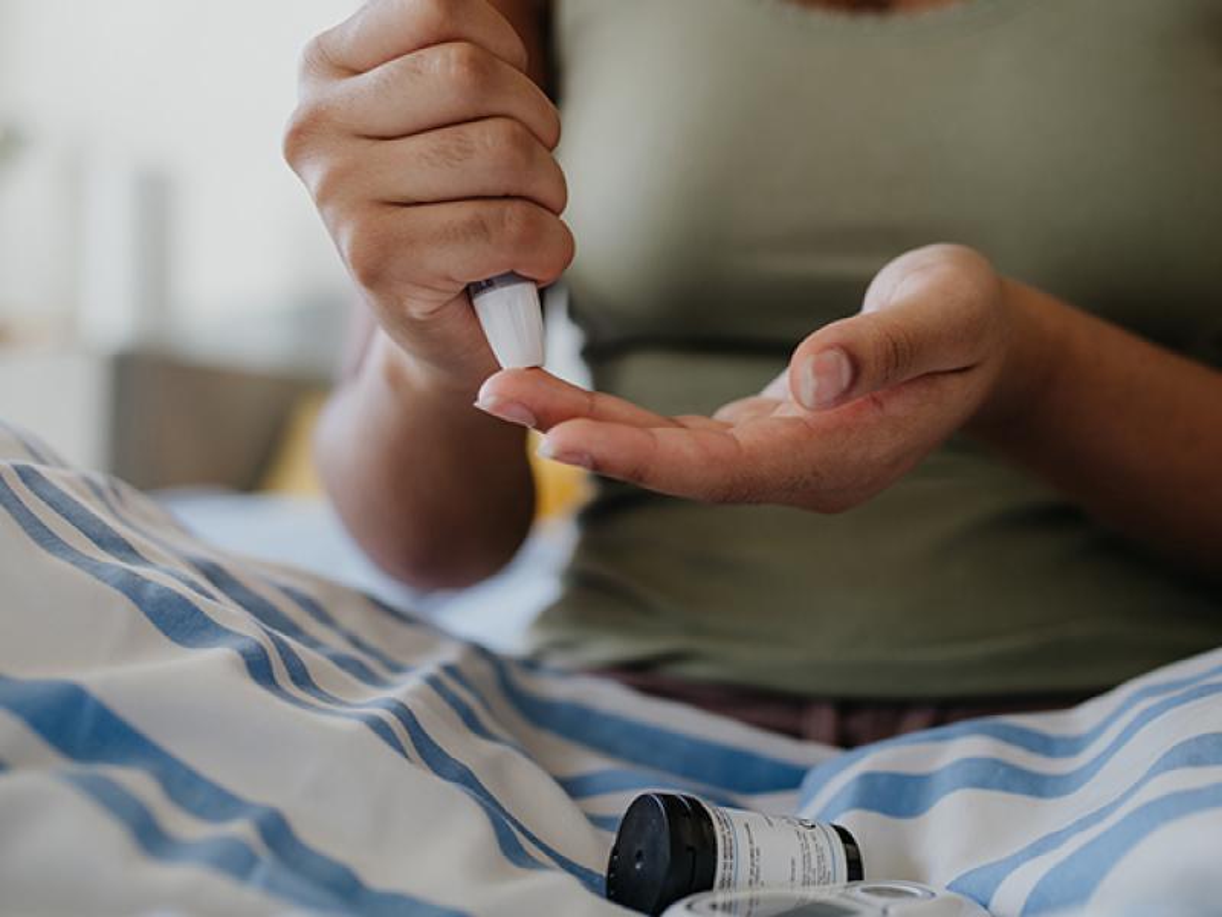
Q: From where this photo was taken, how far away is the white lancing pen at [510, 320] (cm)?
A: 64.5 centimetres
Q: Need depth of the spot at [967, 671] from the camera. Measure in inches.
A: 31.7 inches
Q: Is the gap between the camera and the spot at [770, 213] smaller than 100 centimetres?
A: yes
